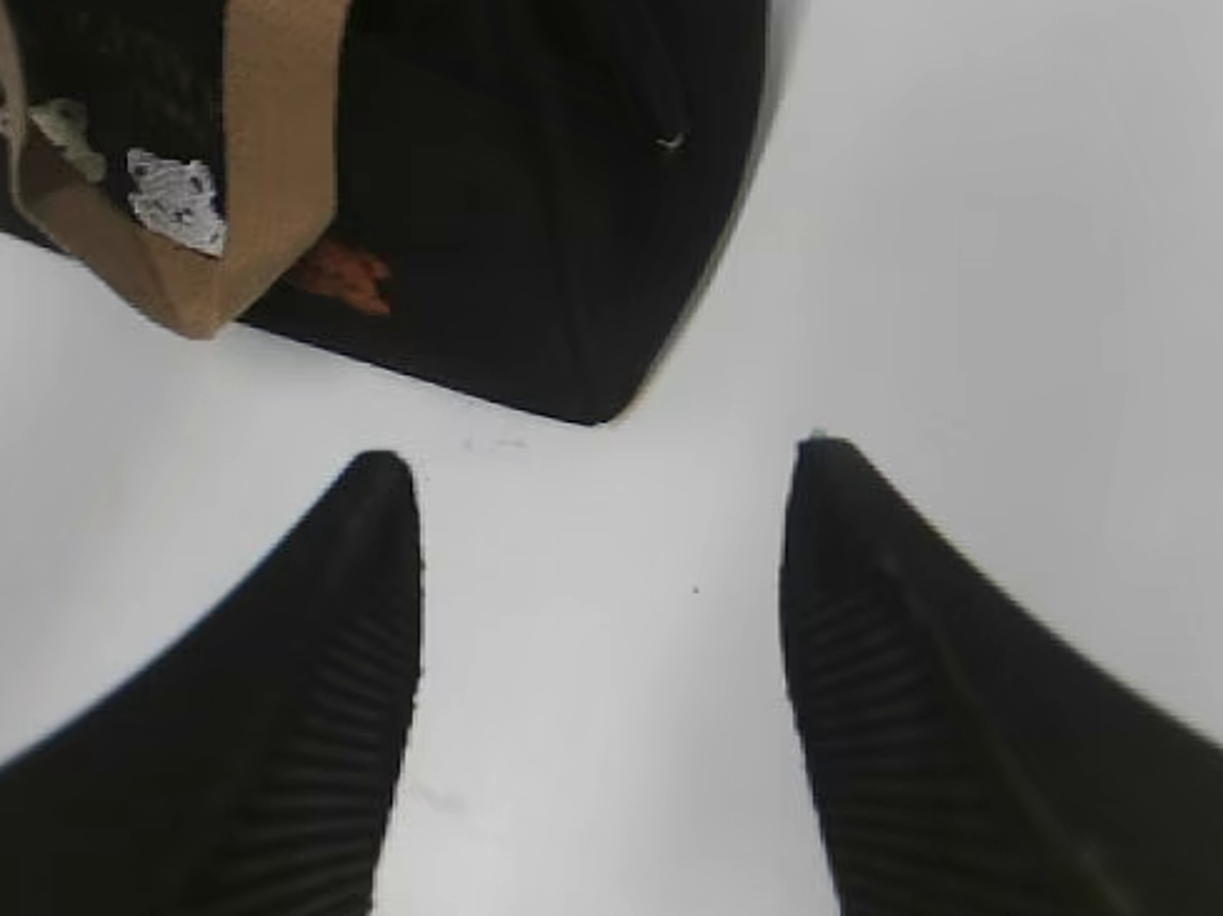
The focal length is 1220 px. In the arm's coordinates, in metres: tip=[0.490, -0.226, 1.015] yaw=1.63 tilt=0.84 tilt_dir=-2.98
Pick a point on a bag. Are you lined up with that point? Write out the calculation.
Bag: at (563, 11)
Spot straight below the gripper: (691, 721)
Error right in the image ≈ -0.016 m
Error up in the image ≈ 0.131 m
Image right, in the arm's axes = (cos(yaw), sin(yaw)) = (cos(1.63), sin(1.63)) = (-0.059, 0.998)
Image up, in the arm's axes = (-sin(yaw), cos(yaw)) = (-0.998, -0.059)
Move = error right × image right + error up × image up = -0.016 × (-0.059, 0.998) + 0.131 × (-0.998, -0.059) = (-0.130, -0.024) m
Goal = tip + move = (0.490, -0.226) + (-0.130, -0.024) = (0.360, -0.250) m
Length of the move = √((-0.130)² + (-0.024)²) = 0.132 m
Lined up (within 0.02 m)? 0.132 ≥ 0.02, so no
